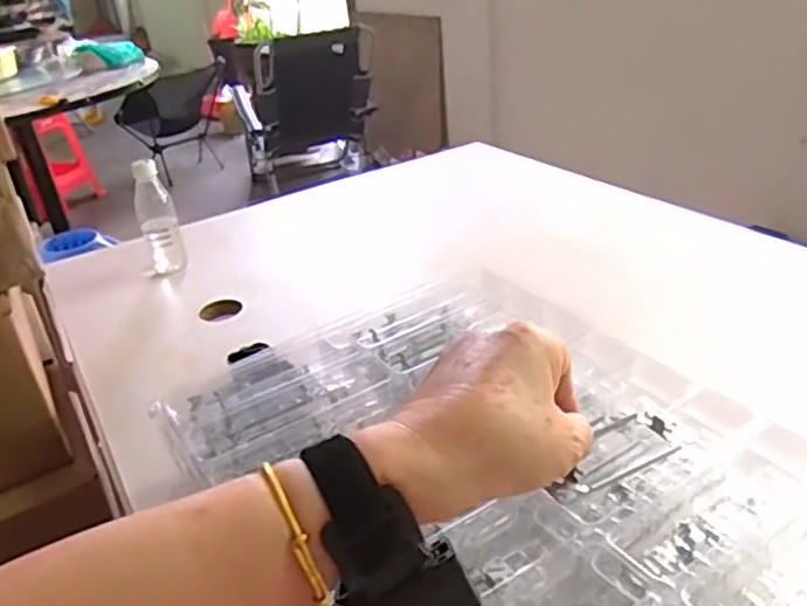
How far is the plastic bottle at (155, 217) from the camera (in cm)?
108.1
